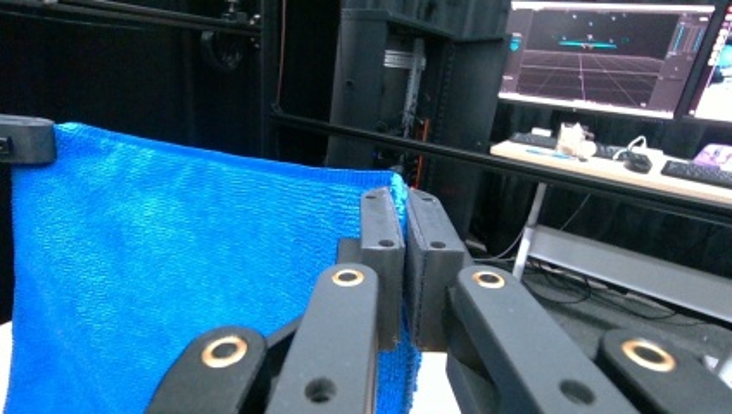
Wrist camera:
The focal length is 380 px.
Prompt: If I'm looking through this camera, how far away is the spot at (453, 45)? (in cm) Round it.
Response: Around 190 cm.

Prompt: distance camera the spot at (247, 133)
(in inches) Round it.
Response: Looks like 62 in.

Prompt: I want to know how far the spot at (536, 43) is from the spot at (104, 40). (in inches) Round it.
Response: Somewhere around 57 in.

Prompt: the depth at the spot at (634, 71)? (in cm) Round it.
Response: I'd estimate 128 cm.

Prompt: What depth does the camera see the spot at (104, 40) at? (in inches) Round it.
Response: Somewhere near 43 in.

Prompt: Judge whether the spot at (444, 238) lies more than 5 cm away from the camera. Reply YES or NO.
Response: YES

